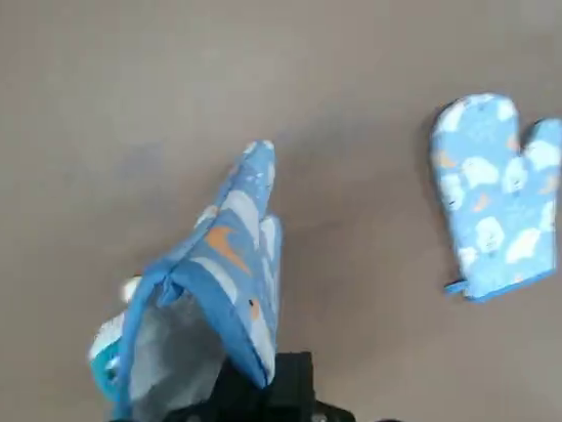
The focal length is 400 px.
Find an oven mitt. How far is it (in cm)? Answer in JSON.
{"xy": [498, 186], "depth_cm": 48.8}
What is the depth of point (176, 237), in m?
0.453
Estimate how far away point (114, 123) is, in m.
0.409
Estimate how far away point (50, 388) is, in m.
0.480
